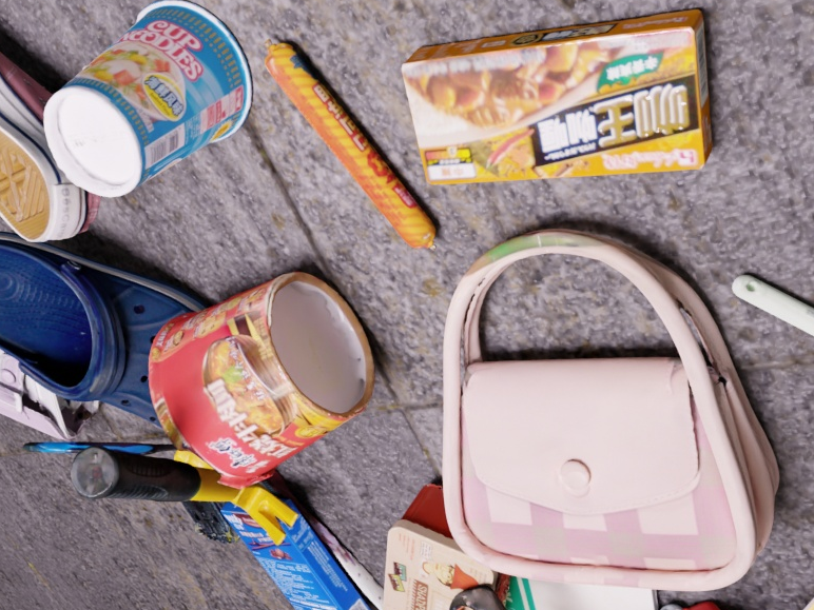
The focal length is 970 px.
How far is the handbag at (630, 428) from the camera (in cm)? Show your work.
Opposite edges: (612, 237), (612, 586)
True size ≈ 21.6 cm
Apparent size = 586 − 237 = 349 px
Distance from the camera = focal length × true size ÷ apparent size = 970 × 21.6 ÷ 349 = 60.0 cm
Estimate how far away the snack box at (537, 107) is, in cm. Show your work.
Opposite edges: (410, 109), (709, 88)
True size ≈ 16.0 cm
Apparent size = √((709 − 410)² + (109 − 88)²) = 300 px
Distance from the camera = focal length × true size ÷ apparent size = 970 × 16.0 ÷ 300 = 51.7 cm
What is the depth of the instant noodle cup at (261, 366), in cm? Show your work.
Opposite edges: (158, 421), (367, 337)
True size ≈ 16.0 cm
Apparent size = √((367 − 158)² + (421 − 337)²) = 225 px
Distance from the camera = focal length × true size ÷ apparent size = 970 × 16.0 ÷ 225 = 69.0 cm
